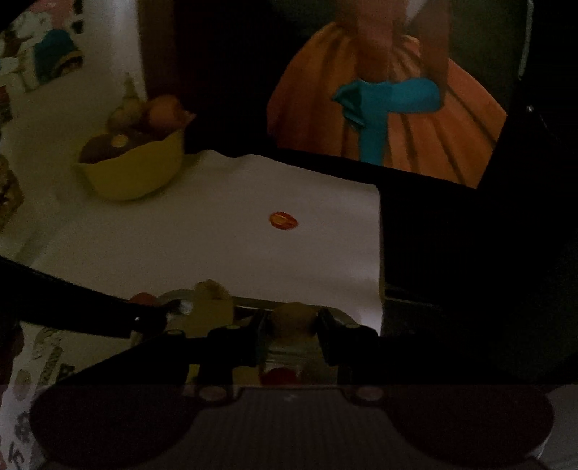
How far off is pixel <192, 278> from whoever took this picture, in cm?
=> 27.7 cm
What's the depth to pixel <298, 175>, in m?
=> 0.426 m
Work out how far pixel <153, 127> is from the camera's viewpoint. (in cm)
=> 30.3 cm
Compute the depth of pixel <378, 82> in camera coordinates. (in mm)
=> 487 mm
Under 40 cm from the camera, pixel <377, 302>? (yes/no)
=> yes
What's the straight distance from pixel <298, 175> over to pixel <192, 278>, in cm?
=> 24.4 cm
